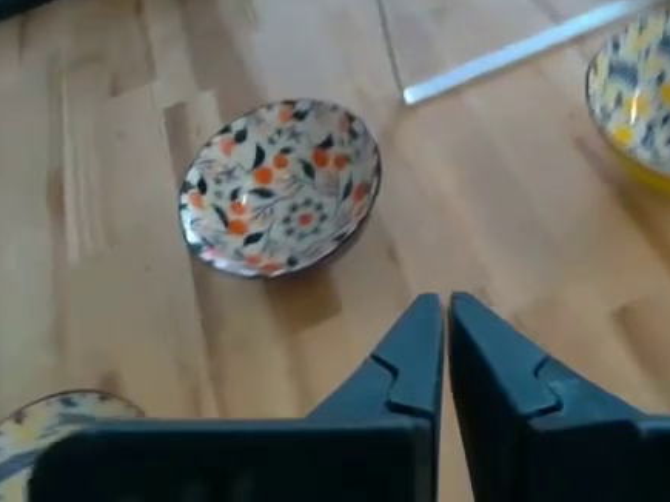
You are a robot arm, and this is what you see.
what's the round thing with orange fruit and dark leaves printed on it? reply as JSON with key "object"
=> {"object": "bowl"}
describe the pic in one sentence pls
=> A dark two-fingered gripper is held above a light wood surface with patterned dishes on it, including one with an orange fruit print near the middle.
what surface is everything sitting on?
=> light wooden surface
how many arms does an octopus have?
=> An octopus has eight arms.
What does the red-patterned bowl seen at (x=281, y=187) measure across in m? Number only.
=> 0.120
